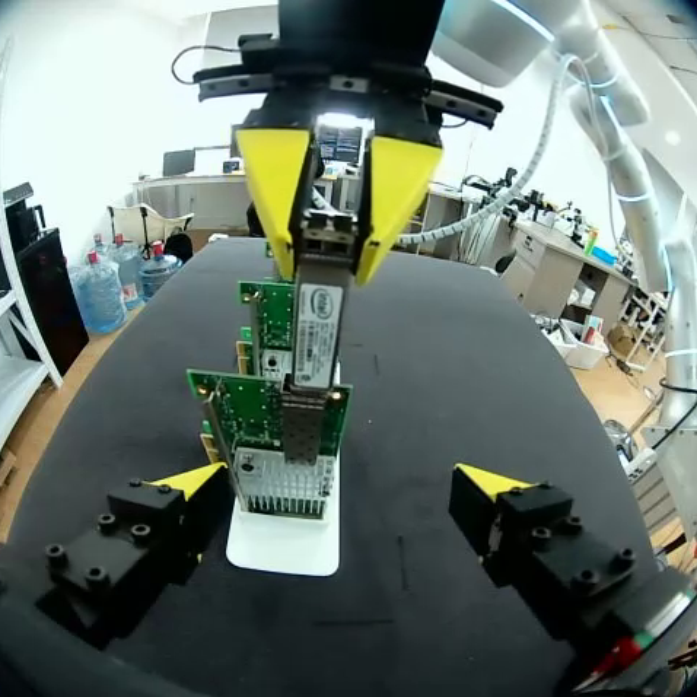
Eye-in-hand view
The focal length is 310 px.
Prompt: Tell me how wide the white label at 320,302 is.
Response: 14 mm.

